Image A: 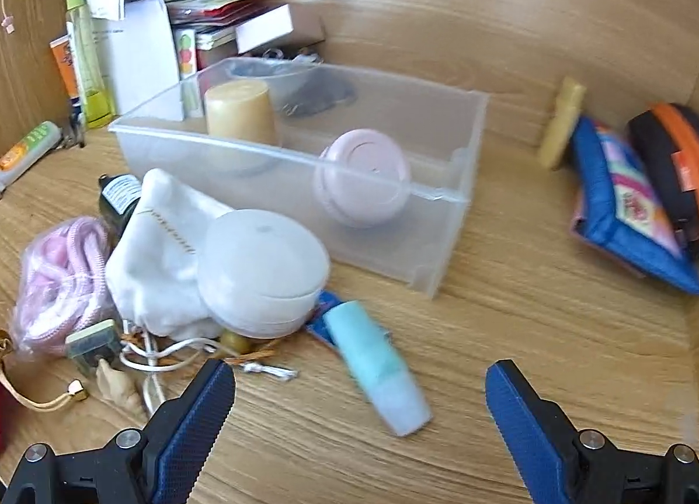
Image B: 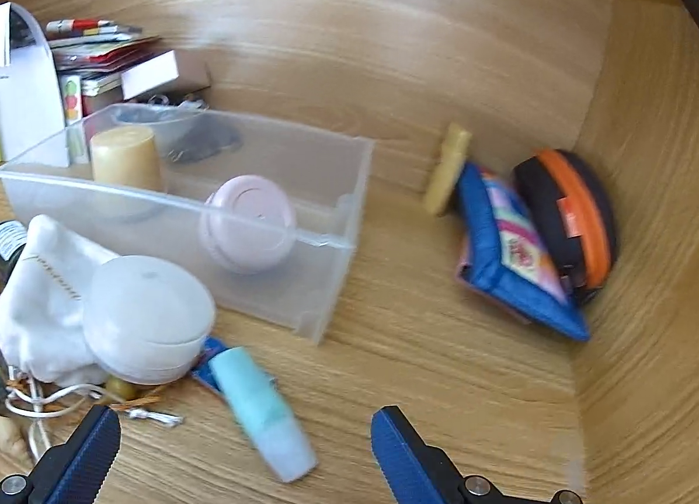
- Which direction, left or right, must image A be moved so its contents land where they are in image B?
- Left.
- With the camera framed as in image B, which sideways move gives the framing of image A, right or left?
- Left.
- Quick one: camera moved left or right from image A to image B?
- Right.
